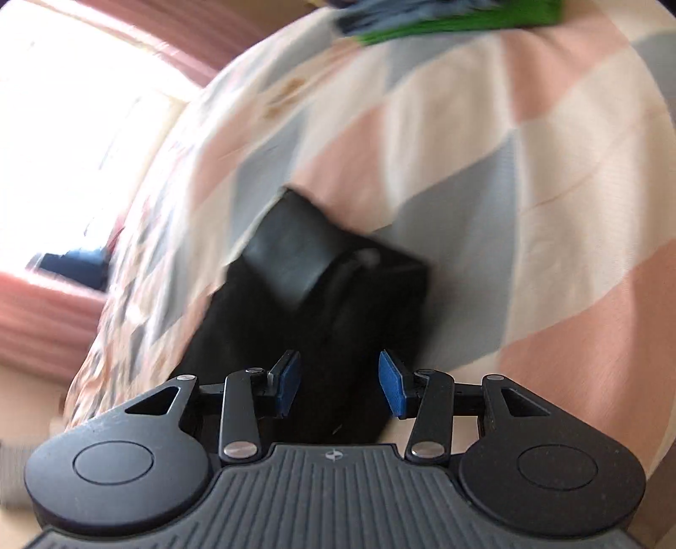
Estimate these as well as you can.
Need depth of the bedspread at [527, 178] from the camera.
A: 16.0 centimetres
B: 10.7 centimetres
A

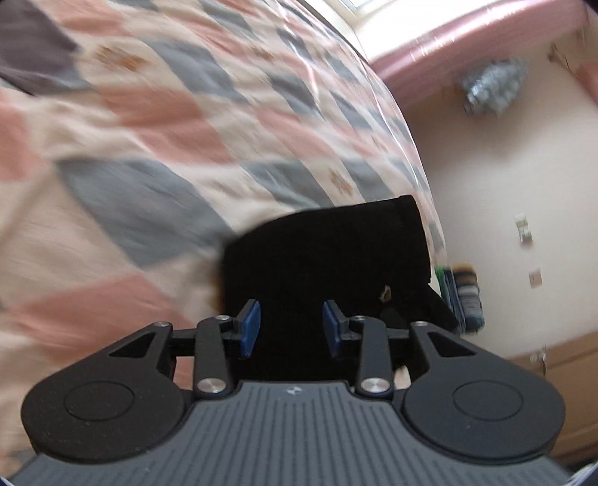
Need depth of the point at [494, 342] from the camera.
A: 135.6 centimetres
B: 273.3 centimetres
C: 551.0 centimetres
A

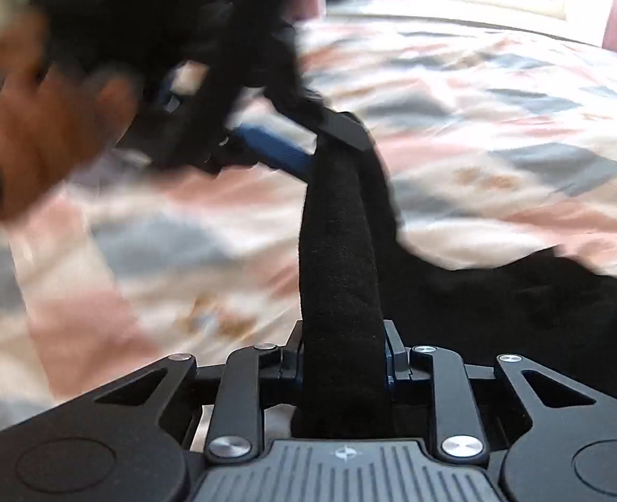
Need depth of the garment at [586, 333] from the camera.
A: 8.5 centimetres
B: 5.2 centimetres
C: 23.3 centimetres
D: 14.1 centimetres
C

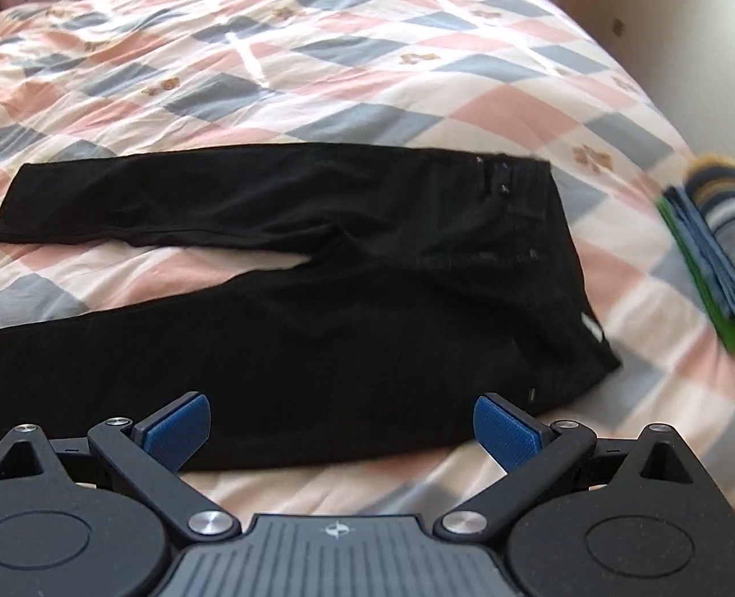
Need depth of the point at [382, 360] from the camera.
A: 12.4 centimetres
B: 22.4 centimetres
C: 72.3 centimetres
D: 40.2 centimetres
D

